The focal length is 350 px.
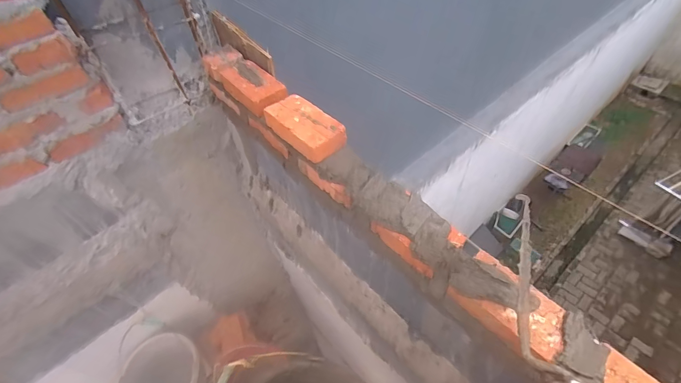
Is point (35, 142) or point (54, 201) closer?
point (35, 142)

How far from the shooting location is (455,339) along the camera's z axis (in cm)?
58.2

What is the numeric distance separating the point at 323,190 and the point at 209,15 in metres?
0.559

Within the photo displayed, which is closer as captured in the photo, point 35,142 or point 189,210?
point 35,142

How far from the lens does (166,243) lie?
1.019 meters

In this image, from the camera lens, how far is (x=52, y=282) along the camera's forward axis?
2.658 ft

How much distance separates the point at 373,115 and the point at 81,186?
4.409 feet

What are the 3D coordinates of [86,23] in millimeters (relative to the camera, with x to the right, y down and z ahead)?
(-489, -323, 679)

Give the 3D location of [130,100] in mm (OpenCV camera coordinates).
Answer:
(-478, -206, 803)

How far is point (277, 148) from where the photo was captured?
71.6cm

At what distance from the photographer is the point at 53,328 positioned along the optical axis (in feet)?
2.888

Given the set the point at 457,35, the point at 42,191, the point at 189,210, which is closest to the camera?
the point at 42,191

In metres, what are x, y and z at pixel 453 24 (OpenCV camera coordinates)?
(0.553, -0.817, 1.727)

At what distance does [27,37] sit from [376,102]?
1414 millimetres

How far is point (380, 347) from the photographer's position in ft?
3.081

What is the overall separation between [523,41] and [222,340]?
7.058 feet

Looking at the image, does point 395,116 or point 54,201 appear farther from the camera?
point 395,116

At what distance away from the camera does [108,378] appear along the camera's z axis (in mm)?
1059

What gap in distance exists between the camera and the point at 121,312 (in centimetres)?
102.0

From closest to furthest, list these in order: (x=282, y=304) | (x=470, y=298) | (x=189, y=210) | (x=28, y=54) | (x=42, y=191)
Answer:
(x=470, y=298)
(x=28, y=54)
(x=42, y=191)
(x=189, y=210)
(x=282, y=304)

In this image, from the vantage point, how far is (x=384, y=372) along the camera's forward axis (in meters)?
1.480

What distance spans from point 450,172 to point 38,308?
2.012 m

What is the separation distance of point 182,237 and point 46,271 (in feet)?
1.070
